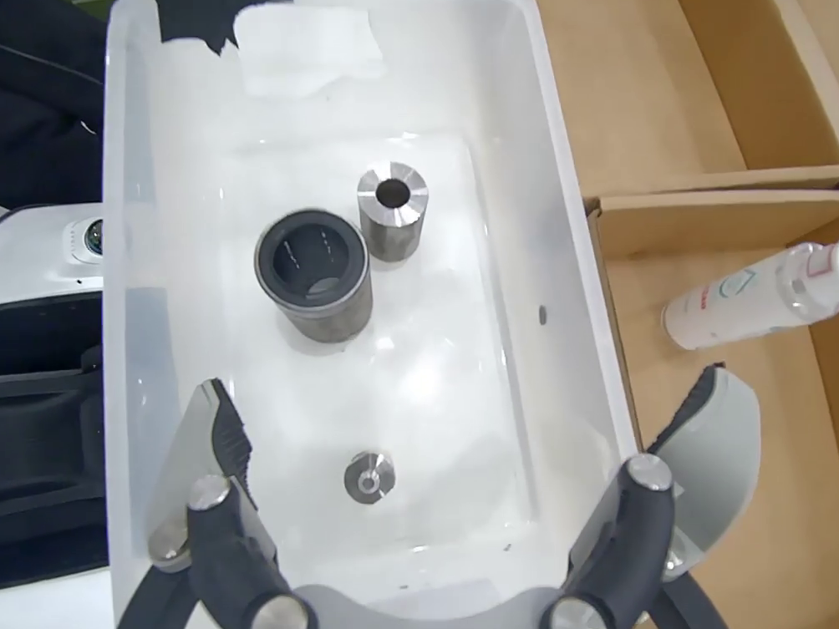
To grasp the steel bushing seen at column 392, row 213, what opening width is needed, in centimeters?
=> Best guess: 3.5 centimeters.
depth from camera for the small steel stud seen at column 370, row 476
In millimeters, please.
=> I'd estimate 195 millimeters.
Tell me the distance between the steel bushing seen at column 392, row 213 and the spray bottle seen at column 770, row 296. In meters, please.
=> 0.200 meters or so.
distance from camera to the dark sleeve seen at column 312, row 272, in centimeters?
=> That's 22.2 centimeters.
